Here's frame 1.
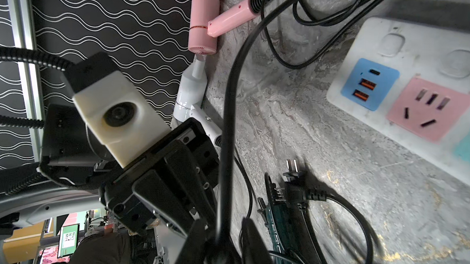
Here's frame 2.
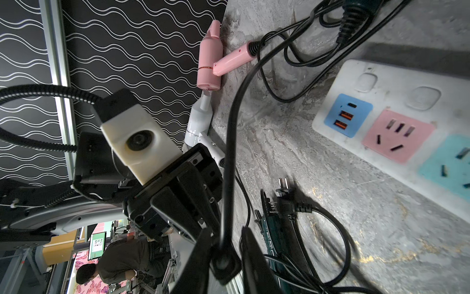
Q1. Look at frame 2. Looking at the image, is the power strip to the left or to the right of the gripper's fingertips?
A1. right

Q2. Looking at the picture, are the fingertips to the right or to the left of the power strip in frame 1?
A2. left

